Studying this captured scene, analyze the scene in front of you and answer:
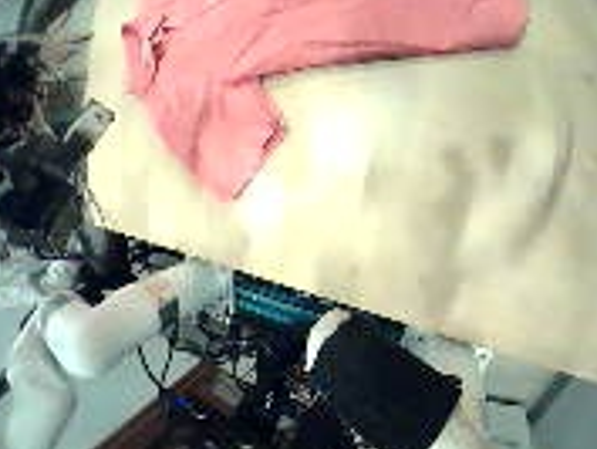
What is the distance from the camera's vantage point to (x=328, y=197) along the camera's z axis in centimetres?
32.1

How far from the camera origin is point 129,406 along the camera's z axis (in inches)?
43.67

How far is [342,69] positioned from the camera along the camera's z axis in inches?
11.12

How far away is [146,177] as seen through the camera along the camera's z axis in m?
0.466

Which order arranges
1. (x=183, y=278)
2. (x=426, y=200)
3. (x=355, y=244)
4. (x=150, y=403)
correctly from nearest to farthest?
1. (x=426, y=200)
2. (x=355, y=244)
3. (x=183, y=278)
4. (x=150, y=403)

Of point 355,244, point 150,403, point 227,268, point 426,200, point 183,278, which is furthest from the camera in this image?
point 150,403

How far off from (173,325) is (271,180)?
0.952 feet

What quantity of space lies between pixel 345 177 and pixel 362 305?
6.60 inches

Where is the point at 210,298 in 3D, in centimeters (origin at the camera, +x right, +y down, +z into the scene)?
(-16.7, 13.8, 45.1)

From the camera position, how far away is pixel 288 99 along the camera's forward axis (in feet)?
1.042

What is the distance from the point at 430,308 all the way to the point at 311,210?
7.66 inches

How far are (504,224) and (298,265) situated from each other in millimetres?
263

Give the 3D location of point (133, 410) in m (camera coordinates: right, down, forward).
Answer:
(-1.027, 1.112, 1.098)

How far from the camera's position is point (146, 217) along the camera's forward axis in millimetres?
494

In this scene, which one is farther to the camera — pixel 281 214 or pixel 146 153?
pixel 146 153

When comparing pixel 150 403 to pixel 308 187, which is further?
pixel 150 403

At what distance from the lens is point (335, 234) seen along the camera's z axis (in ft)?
1.073

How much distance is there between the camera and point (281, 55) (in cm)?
28.2

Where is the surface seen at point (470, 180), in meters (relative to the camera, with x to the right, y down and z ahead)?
(0.183, -0.053, 0.247)

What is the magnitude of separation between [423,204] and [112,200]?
0.660 meters

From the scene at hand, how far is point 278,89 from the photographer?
0.321m

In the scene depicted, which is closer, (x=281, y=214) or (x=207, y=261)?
(x=281, y=214)

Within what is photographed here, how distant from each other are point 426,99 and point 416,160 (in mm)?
68
